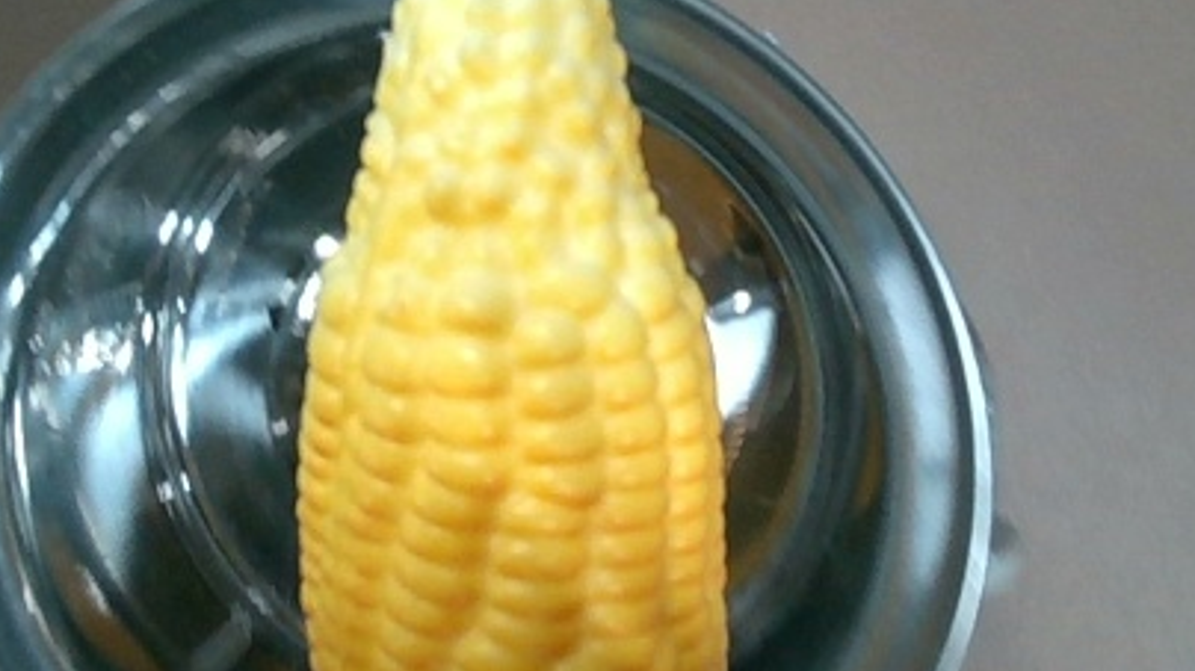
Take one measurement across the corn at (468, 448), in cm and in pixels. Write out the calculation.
Physical size ≈ 4.0 cm
Opposite edges: (301, 453), (717, 441)
Size in the image = √((717 - 301)² + (453 - 441)²) = 416 px
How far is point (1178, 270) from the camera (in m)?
0.36
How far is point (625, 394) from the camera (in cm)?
10.2
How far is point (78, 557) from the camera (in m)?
0.28
